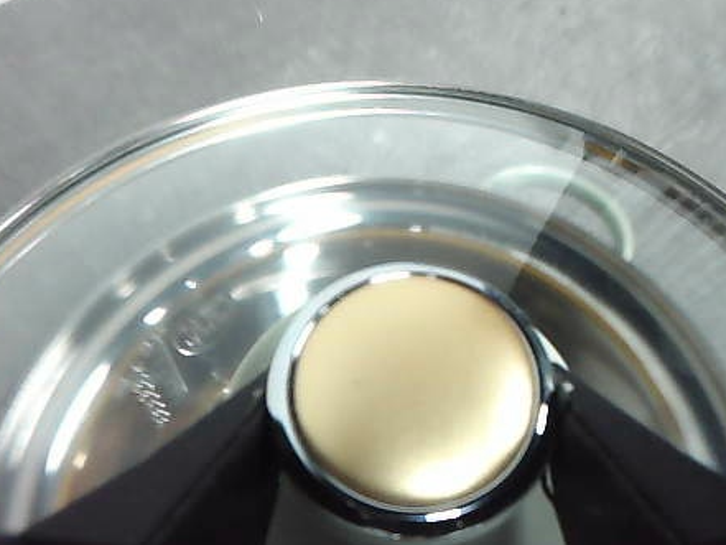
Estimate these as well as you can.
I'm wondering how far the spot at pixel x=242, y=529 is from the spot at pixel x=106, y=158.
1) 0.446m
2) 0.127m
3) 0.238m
2
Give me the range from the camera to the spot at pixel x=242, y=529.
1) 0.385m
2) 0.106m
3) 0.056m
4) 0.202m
2
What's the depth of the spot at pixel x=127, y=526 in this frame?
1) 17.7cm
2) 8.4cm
2
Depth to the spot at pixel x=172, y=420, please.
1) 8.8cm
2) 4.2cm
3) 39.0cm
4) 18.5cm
4
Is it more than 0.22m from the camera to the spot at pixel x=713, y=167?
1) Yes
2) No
1
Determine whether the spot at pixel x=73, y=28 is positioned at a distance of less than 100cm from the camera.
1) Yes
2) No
1
